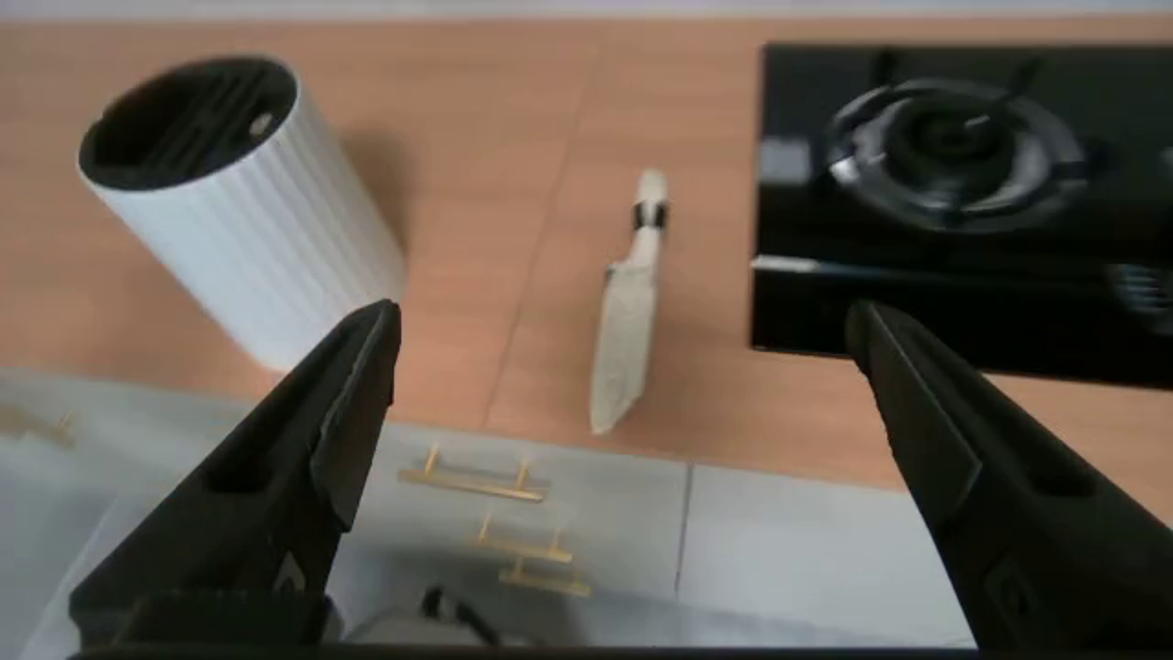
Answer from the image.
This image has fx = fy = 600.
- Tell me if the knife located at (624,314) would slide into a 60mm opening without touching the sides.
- yes
